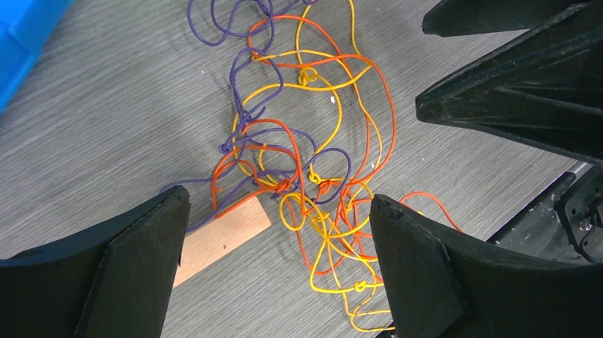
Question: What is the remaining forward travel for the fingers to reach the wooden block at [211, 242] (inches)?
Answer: 0.4 in

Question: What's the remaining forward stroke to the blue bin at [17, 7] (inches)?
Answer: 2.2 in

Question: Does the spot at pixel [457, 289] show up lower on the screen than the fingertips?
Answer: yes

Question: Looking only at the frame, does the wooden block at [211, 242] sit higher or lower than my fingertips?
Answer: lower

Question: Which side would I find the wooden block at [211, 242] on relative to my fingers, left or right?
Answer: left

